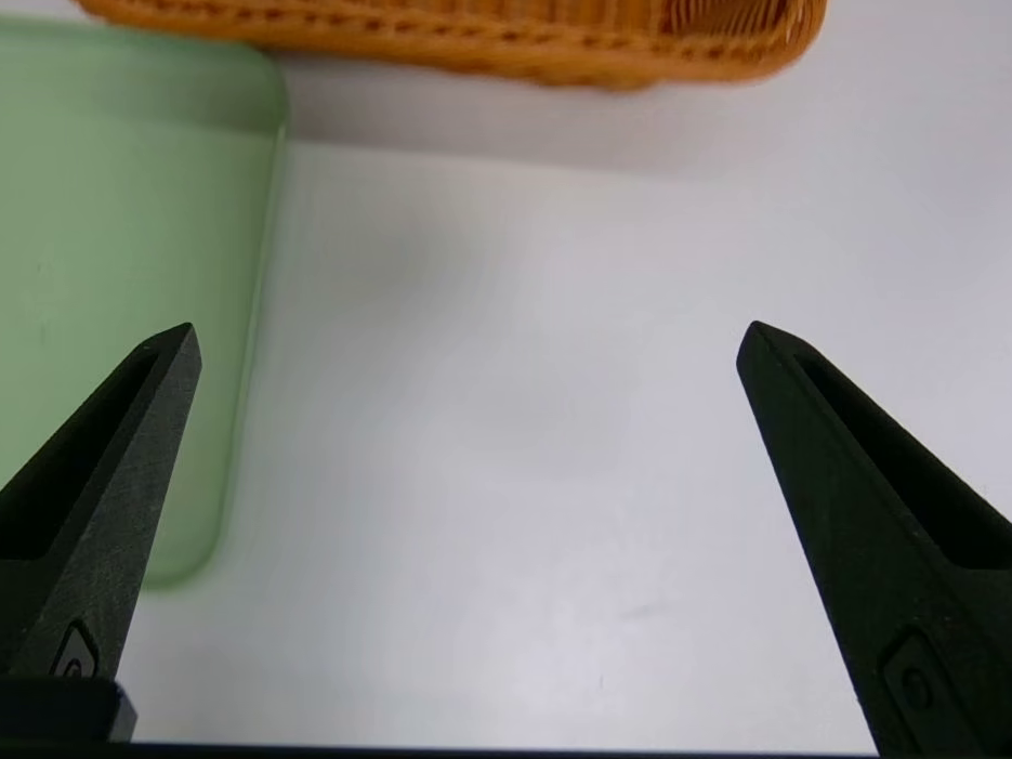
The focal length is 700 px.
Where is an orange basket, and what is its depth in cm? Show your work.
Pixel: (609, 34)
Endpoints: (194, 35), (815, 35)
Apparent size = 815 - 194 = 621 px
Real size: about 23.3 cm
Depth = focal length * real size / apparent size = 700 * 23.3 / 621 = 26.3 cm
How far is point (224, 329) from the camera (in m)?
0.343
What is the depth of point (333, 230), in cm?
34.7
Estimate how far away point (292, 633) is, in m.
0.333
